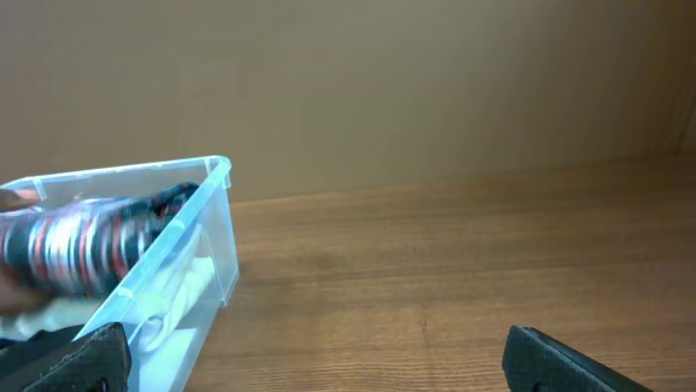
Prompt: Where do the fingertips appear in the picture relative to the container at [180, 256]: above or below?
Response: Below.

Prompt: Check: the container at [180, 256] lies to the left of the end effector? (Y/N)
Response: Y.

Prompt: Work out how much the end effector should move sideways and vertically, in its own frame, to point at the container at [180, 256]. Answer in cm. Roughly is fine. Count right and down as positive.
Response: -12, 10

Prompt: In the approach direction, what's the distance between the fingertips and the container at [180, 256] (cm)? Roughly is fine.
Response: 19

